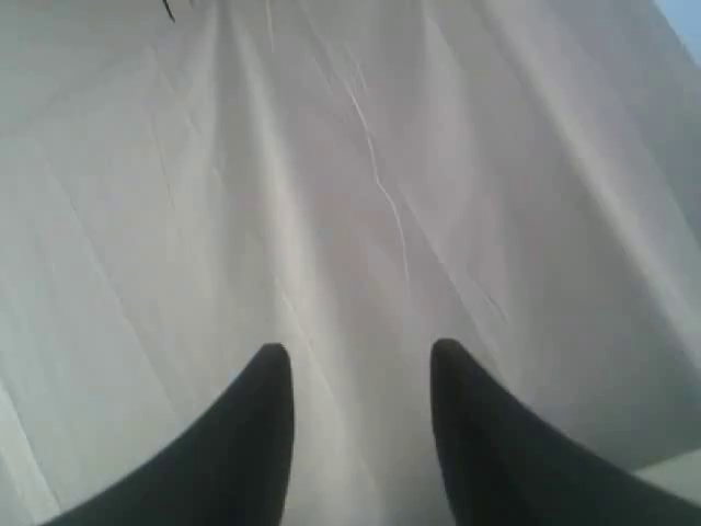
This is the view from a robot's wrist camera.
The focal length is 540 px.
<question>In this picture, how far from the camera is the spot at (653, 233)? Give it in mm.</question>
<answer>731mm</answer>
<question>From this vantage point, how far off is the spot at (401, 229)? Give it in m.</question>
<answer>0.802m</answer>
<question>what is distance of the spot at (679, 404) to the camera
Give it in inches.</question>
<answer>28.9in</answer>
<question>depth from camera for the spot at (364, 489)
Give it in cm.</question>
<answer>82.5cm</answer>
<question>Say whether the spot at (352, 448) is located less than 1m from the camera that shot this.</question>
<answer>yes</answer>
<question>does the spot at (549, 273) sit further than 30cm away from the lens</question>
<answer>yes</answer>
